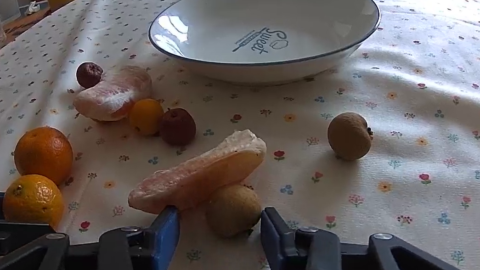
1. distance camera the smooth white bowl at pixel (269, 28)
33.4 cm
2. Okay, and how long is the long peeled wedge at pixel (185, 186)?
7.4 cm
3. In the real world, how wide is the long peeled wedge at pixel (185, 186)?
2.1 cm
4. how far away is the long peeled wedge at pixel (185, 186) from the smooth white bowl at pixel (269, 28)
22.5 cm
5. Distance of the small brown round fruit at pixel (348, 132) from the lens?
18.5 cm
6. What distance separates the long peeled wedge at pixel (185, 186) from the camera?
16.4 cm
